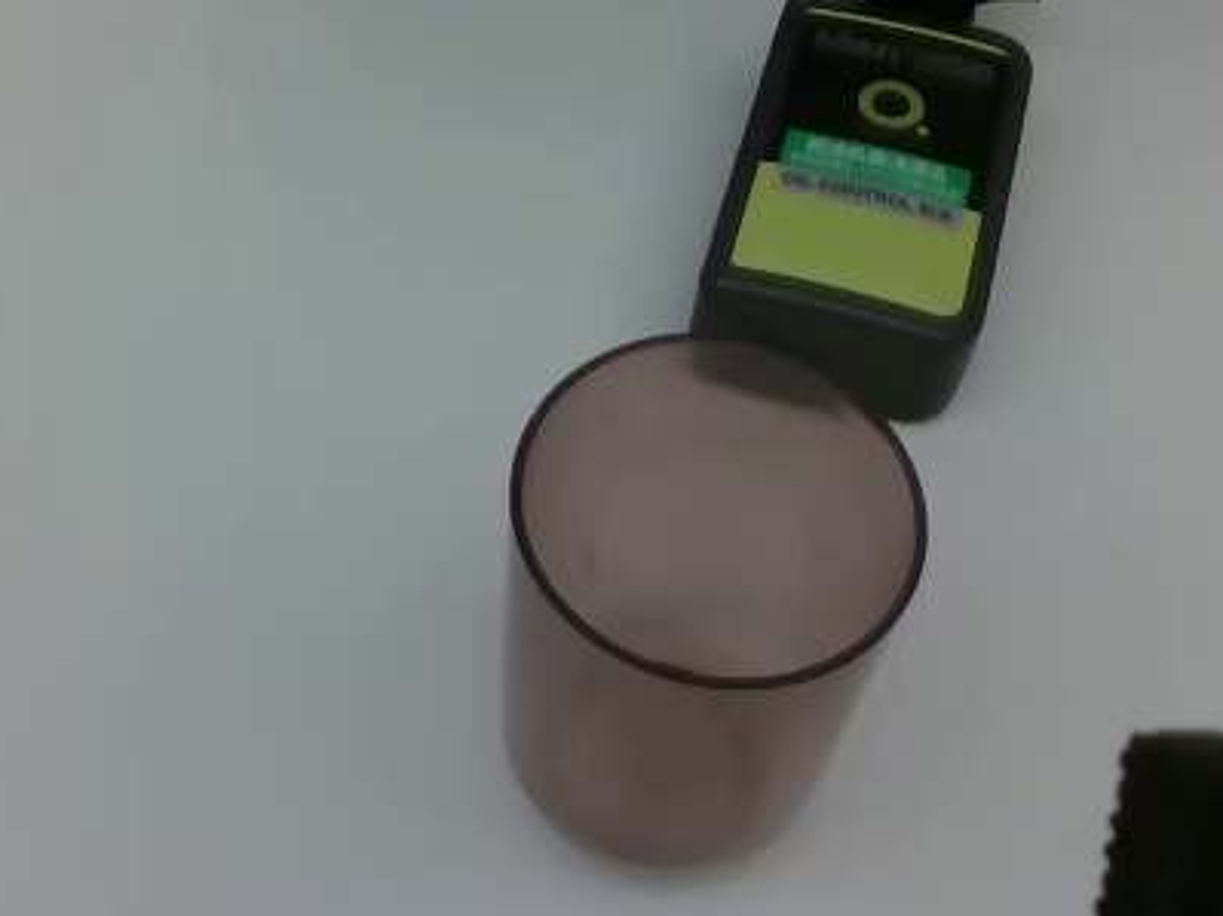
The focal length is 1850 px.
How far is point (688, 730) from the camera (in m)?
0.305
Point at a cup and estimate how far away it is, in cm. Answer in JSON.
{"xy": [718, 522], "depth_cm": 36.2}
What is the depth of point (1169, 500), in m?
0.432
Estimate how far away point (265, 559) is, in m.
0.418
